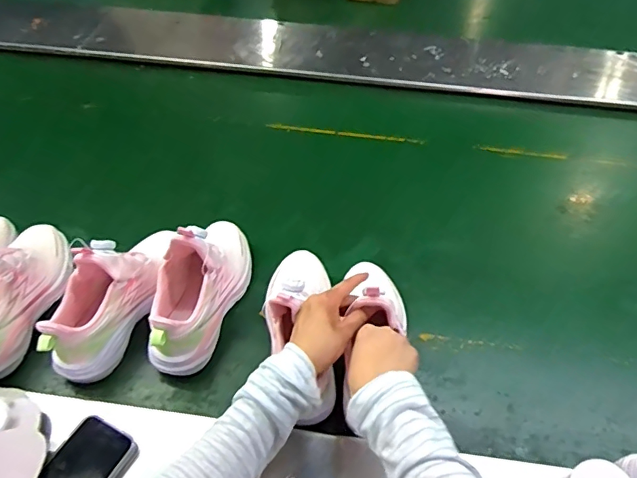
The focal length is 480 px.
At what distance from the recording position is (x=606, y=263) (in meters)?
0.778

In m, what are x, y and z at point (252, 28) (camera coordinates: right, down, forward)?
(-0.167, -0.532, 1.228)

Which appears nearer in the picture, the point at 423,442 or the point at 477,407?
the point at 423,442

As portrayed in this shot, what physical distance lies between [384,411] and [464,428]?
0.731ft

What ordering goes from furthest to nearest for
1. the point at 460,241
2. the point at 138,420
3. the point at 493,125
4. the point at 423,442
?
the point at 493,125
the point at 460,241
the point at 138,420
the point at 423,442

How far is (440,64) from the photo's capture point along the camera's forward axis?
3.668 ft

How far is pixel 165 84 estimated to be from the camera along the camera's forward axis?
1.117 metres

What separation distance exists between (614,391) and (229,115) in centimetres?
86.7

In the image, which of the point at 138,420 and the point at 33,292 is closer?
the point at 138,420

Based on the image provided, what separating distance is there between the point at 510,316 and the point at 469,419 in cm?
17.5

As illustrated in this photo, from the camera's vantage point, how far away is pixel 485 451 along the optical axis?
585mm

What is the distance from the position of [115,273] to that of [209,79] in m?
0.677

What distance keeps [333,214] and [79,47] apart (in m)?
0.771

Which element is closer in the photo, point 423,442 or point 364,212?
point 423,442

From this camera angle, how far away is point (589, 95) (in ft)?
3.494

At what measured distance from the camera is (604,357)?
66.0 centimetres

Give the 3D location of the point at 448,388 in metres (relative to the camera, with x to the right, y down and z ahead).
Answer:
(0.174, 0.199, 0.639)

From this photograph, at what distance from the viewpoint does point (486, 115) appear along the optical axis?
3.365 ft

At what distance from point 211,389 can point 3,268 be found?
1.015 feet

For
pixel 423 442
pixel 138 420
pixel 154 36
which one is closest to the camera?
pixel 423 442

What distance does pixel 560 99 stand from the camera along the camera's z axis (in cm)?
102.0

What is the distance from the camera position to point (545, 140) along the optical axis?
0.960m

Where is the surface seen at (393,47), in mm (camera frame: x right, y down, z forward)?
(182, -465, 1164)
